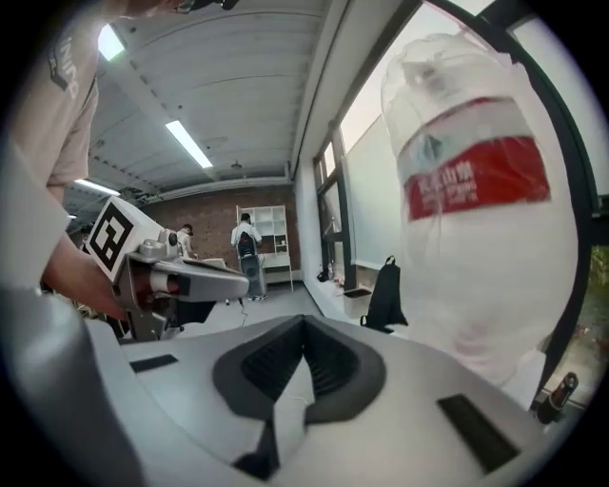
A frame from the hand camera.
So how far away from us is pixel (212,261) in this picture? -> 227.8 cm
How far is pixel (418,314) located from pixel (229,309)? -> 269.7 cm
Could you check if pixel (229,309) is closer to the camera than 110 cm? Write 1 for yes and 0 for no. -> 0
